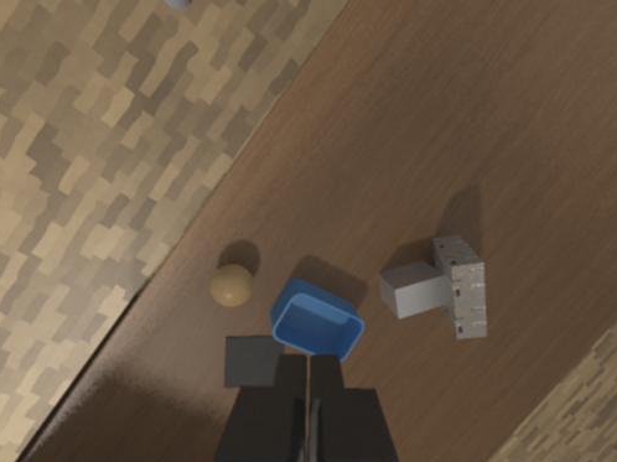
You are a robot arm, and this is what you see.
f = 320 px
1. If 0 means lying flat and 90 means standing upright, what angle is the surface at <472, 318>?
18°
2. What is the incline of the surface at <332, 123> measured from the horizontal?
0°
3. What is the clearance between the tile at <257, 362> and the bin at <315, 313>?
1.5 cm
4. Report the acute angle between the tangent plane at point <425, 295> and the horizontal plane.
0°
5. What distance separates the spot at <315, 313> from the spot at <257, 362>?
12.0 cm
